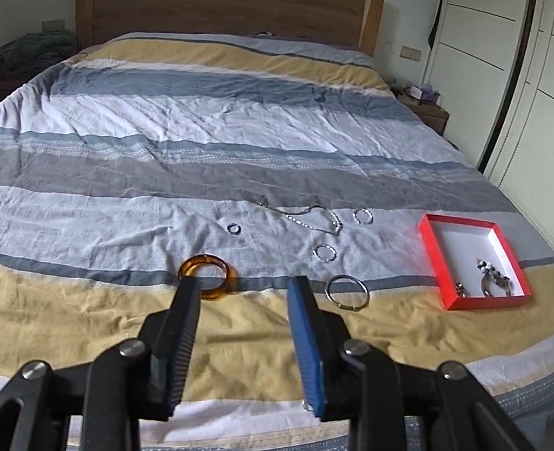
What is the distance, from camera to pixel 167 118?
86.1 cm

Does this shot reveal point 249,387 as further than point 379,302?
No

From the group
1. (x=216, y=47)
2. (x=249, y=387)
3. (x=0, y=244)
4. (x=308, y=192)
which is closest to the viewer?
(x=249, y=387)

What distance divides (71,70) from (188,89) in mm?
600

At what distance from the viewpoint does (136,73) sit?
1.168 m

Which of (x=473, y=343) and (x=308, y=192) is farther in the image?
(x=308, y=192)

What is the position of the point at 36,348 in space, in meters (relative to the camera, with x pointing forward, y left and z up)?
(0.310, 0.289, -0.160)

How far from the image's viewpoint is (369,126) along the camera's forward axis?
1.091m

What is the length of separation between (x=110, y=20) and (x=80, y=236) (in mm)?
1680

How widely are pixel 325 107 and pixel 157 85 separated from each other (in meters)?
0.623

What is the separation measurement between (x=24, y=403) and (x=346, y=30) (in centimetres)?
215.0

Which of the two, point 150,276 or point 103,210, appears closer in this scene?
point 150,276

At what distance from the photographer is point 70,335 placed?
13.40 inches

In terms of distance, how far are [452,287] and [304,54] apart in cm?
143.6

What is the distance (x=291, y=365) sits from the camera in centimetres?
37.7

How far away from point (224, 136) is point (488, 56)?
5.464 feet

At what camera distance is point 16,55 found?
1243mm

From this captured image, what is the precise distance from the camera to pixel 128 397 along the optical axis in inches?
2.46

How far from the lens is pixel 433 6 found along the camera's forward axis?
1748mm

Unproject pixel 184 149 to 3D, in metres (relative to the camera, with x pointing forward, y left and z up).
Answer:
(0.742, 0.216, 0.175)

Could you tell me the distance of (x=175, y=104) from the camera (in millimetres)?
955

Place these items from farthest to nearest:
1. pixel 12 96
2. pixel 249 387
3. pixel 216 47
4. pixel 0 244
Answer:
1. pixel 216 47
2. pixel 12 96
3. pixel 0 244
4. pixel 249 387

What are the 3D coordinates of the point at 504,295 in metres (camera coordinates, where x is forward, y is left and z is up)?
(0.535, -0.451, -0.145)
